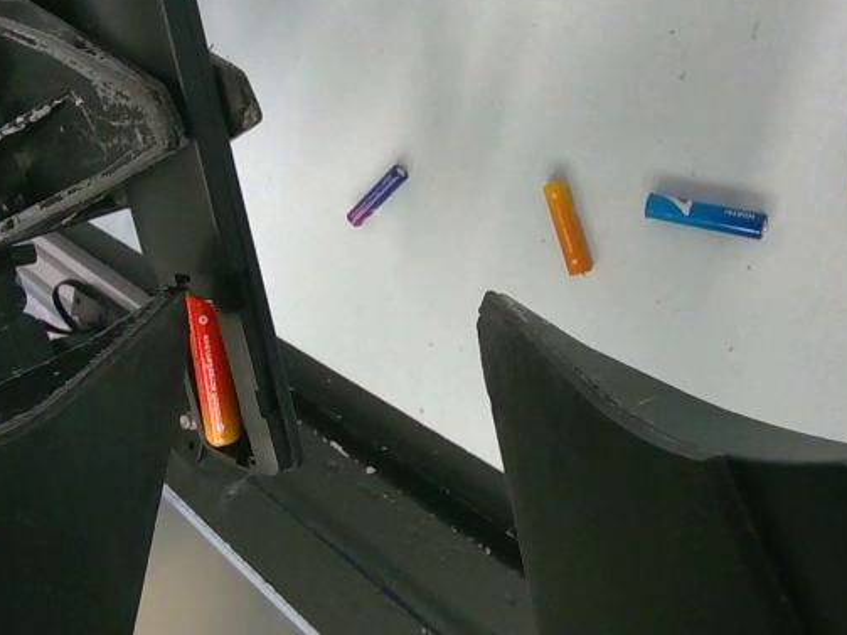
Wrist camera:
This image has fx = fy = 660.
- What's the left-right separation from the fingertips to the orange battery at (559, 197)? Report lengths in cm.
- Right 10.2 centimetres.
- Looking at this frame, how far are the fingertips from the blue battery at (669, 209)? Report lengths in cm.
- ~18.0 centimetres.
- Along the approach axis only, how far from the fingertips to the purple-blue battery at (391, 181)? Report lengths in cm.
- ~16.7 centimetres.
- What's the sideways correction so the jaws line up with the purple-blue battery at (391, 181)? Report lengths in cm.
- Right 3.1 centimetres.
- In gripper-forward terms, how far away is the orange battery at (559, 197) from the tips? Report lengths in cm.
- ~11.9 centimetres.
